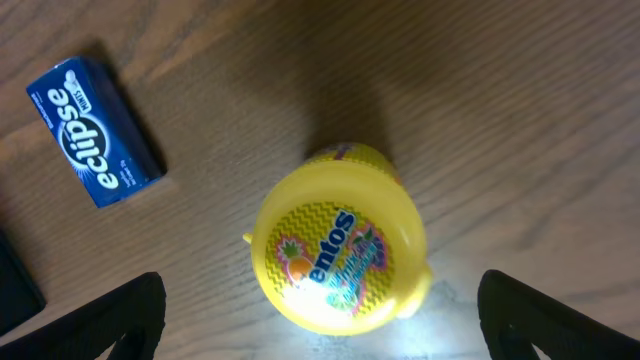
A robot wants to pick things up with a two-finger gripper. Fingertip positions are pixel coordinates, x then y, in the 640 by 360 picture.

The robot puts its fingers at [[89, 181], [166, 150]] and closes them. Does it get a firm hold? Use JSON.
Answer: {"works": true}

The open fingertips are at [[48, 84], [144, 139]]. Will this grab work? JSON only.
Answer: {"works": false, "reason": "finger_hits_object"}

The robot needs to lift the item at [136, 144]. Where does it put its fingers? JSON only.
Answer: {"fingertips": [[59, 164], [173, 117]]}

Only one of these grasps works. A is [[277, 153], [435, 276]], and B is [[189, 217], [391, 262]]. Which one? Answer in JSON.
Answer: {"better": "A", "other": "finger_hits_object"}

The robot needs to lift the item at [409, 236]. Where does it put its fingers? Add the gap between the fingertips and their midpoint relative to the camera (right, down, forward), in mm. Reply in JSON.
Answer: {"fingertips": [[244, 202], [457, 252]], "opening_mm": 81, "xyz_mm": [11, 18, 121]}

